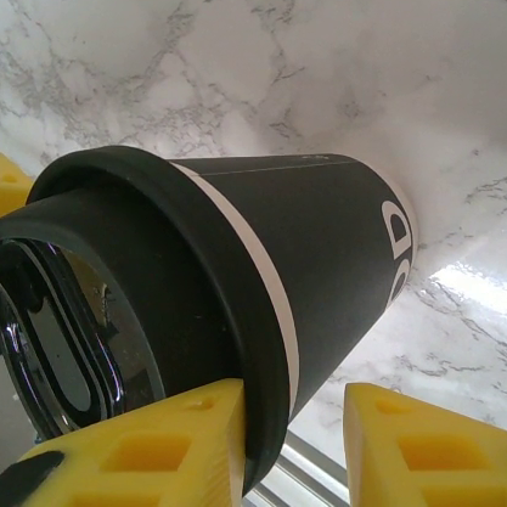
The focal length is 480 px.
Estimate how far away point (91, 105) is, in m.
0.28
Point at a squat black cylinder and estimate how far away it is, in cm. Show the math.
Position in the image: (296, 248)
Edges: (82, 151), (344, 355)
Apparent size = √((344 - 82)² + (355 - 151)²) = 332 px
True size ≈ 7.7 cm
Distance = focal length × true size / apparent size = 480 × 7.7 / 332 = 11.1 cm
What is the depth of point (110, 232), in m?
0.09
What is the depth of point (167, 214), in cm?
8.9
